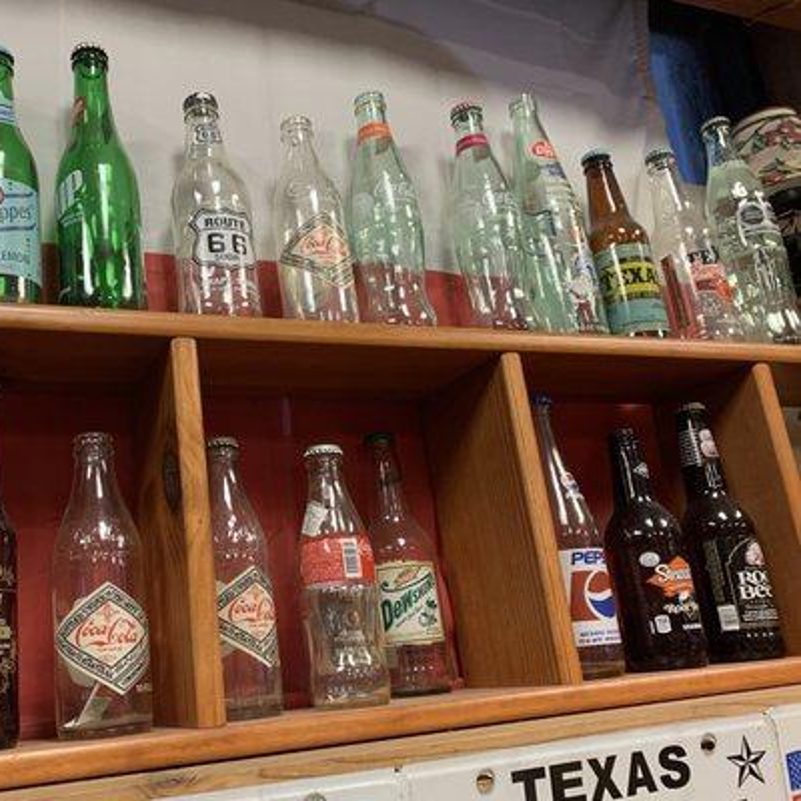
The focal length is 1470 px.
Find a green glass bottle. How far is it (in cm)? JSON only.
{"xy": [97, 199], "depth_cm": 107.7}
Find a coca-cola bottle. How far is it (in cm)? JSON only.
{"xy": [97, 603], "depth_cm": 94.3}
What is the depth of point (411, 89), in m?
1.346
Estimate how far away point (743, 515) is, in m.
1.178
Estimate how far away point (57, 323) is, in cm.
95.0
